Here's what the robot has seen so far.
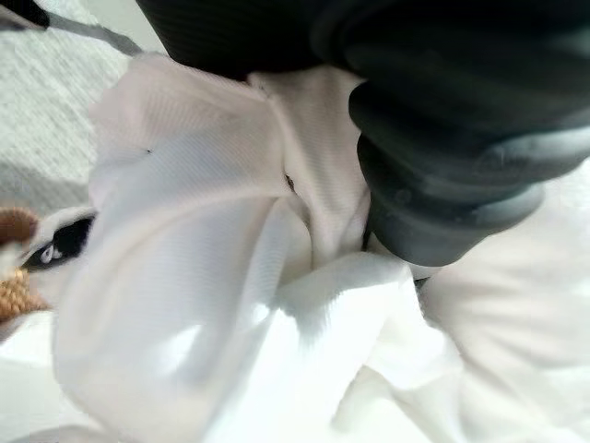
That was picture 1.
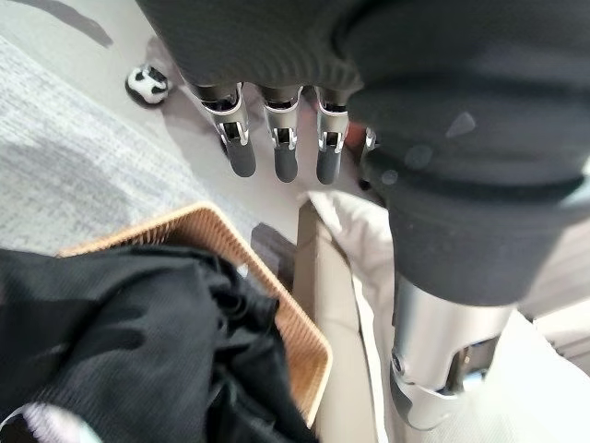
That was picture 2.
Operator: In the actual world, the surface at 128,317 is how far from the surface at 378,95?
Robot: 17.8 cm
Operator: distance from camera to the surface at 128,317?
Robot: 17.0 cm
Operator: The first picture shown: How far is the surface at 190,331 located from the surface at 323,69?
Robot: 6.7 cm
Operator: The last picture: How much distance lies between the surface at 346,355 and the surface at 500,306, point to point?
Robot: 43.6 cm
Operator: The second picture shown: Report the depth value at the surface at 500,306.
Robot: 6.8 cm
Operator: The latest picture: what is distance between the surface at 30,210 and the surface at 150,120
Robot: 42.2 cm
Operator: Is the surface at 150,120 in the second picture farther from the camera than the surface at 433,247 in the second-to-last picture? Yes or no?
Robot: yes
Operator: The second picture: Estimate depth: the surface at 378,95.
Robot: 5.6 cm
